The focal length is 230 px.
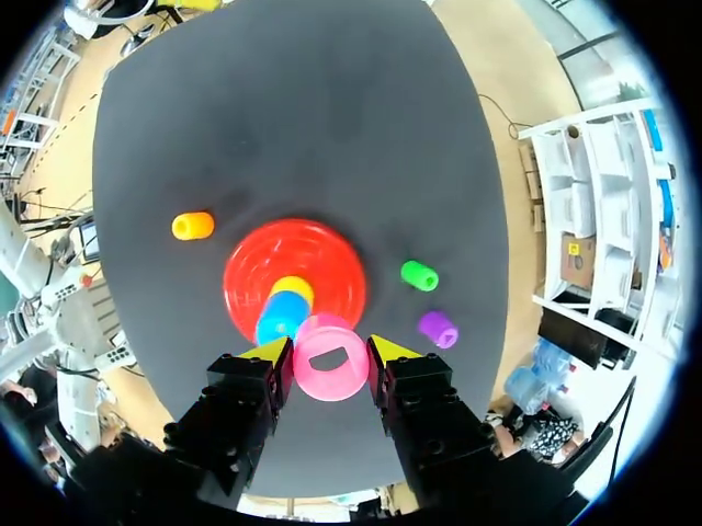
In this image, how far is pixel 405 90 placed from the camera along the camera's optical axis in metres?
0.254

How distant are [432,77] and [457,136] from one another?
10.5 cm

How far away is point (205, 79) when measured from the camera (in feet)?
0.727

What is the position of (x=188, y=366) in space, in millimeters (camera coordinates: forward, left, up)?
(285, 240, -178)

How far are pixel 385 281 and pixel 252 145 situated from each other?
0.793 ft

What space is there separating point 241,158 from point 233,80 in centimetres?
12.9

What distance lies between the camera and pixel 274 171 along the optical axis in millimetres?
259

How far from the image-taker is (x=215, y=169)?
0.818 feet

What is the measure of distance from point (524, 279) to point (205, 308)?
5.481 feet

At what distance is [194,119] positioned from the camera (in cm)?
23.3

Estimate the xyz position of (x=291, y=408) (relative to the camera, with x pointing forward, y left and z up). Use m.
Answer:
(0.313, 0.075, -0.247)

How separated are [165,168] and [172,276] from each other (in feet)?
0.502

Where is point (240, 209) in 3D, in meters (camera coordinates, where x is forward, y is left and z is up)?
(0.261, 0.118, 0.056)

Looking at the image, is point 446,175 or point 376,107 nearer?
point 376,107

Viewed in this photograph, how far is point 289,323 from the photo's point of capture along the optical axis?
0.525 ft

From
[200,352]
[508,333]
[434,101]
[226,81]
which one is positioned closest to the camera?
[226,81]

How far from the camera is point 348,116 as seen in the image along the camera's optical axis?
0.839 ft

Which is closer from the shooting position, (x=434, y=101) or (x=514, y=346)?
(x=434, y=101)

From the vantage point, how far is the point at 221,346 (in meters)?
0.285

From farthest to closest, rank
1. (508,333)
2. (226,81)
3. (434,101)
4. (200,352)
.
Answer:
(508,333) → (200,352) → (434,101) → (226,81)

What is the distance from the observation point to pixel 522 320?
3.983ft

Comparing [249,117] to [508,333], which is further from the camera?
[508,333]

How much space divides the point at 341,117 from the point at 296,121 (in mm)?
56
